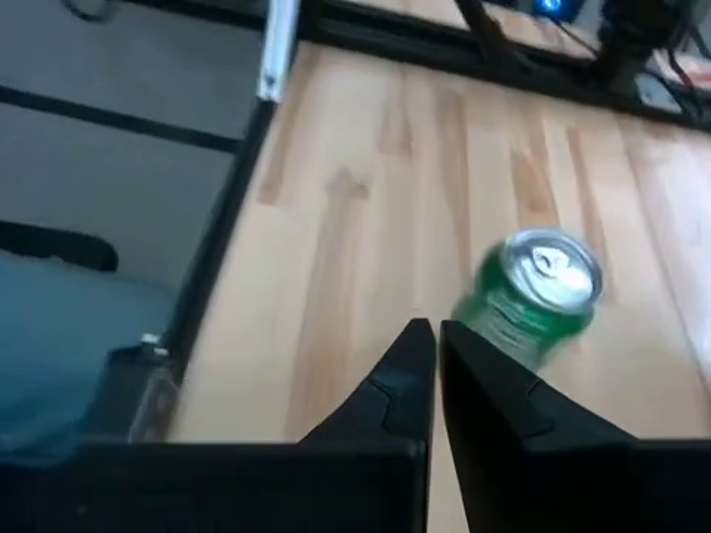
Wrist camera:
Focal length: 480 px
Estimate the distance between the camera and point 659,433. In centimetres, please.
I'd say 32.4cm.
How far back from the lens is point 496,495, in centimetres?
Approximately 6.5cm.
Tell me how far into the scene point 233,181 sits, measured from the camera. In centimetres, please.
Approximately 40.2cm.
how far past point 679,252 is point 94,154, depth-wise
In centimetres, please.
About 102.0cm further away.
